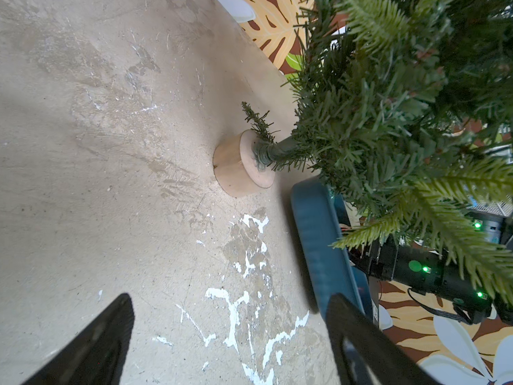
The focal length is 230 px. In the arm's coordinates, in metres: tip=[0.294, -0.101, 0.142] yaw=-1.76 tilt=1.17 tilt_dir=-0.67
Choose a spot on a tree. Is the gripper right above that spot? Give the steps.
Tree: pixel (388, 107)
Where the gripper would land: (106, 307)
Error right in the image ≈ 0.050 m
Error up in the image ≈ 0.090 m
Image right, in the arm's axes = (cos(yaw), sin(yaw)) = (cos(-1.76), sin(-1.76)) = (-0.188, -0.982)
Image up, in the arm's axes = (-sin(yaw), cos(yaw)) = (0.982, -0.188)
Move = error right × image right + error up × image up = 0.050 × (-0.188, -0.982) + 0.090 × (0.982, -0.188) = (0.079, -0.066) m
Target = tip + move = (0.294, -0.101) + (0.079, -0.066) = (0.373, -0.167) m
Distance to move = √(0.079² + (-0.066)²) = 0.103 m
Lined up (within 0.02 m)? 0.103 ≥ 0.02, so no
